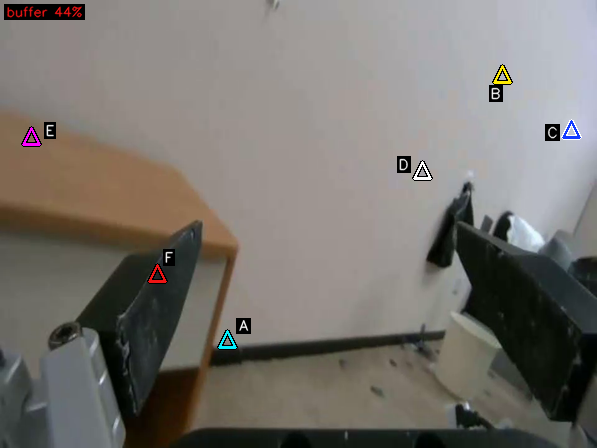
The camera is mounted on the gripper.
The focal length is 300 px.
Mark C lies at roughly 6.8 feet from the camera.
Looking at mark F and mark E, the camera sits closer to mark F.
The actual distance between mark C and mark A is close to 8.2 feet.
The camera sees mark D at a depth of 4.3 feet.
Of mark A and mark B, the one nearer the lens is mark A.
